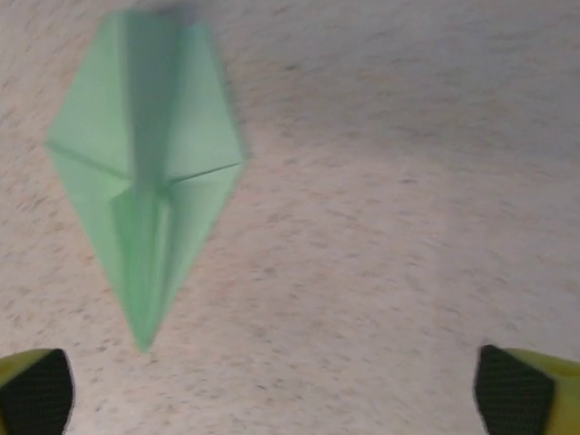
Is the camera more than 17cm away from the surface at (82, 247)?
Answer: Yes
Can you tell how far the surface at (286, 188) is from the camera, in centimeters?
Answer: 27.5cm
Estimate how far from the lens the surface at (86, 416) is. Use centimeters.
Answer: 25.8cm
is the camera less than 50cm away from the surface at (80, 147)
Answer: Yes
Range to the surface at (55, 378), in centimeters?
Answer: 8.7cm
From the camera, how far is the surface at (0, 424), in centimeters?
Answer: 7.0cm
